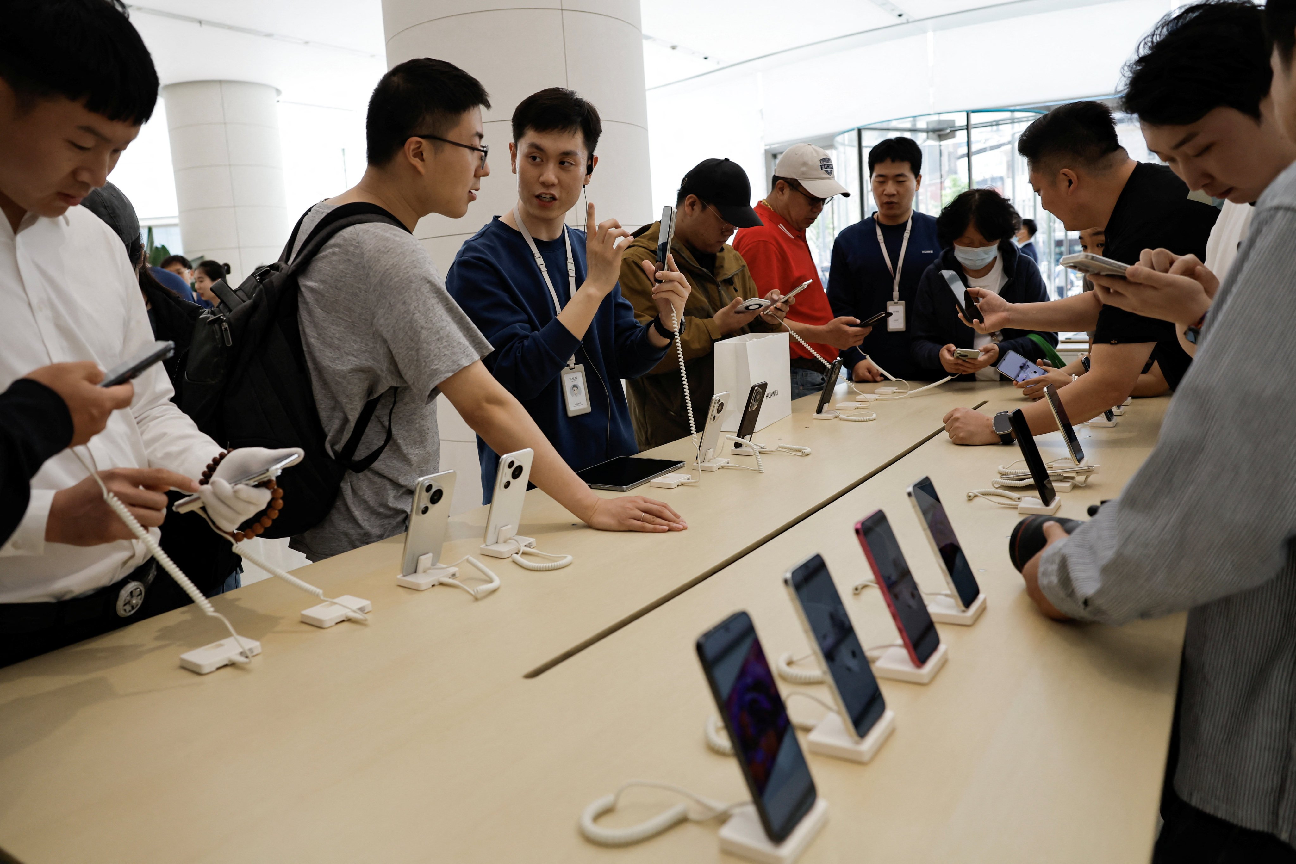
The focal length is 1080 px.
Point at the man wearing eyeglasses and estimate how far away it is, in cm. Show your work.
Location: (799, 266)
Edge pixels: (786, 152), (814, 390)
Size in the image = sqrt((814 - 786)^2 + (390 - 152)^2) = 240 px
Physical size ≈ 64.5 cm
Distance from the camera = focal length * physical size / size in the image = 1080 * 64.5 / 240 = 290.2 cm
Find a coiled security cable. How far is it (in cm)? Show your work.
Location: (162, 556)
Edge pixels: (71, 450), (250, 659)
Size in the image = sqrt((250 - 71)^2 + (659 - 450)^2) = 275 px
Physical size ≈ 30.6 cm
Distance from the camera = focal length * physical size / size in the image = 1080 * 30.6 / 275 = 120.2 cm
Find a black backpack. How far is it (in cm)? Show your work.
Location: (276, 379)
Edge pixels: (281, 536), (302, 215)
Size in the image = sqrt((302 - 281)^2 + (536 - 215)^2) = 322 px
Physical size ≈ 45.3 cm
Distance from the camera = focal length * physical size / size in the image = 1080 * 45.3 / 322 = 151.9 cm
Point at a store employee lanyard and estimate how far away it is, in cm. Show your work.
Location: (573, 368)
Edge pixels: (516, 205), (583, 412)
Size in the image = sqrt((583 - 516)^2 + (412 - 205)^2) = 218 px
Physical size ≈ 40.4 cm
Distance from the camera = focal length * physical size / size in the image = 1080 * 40.4 / 218 = 200.1 cm
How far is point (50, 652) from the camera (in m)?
1.273
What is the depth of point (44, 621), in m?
1.239
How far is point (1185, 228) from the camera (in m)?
1.873
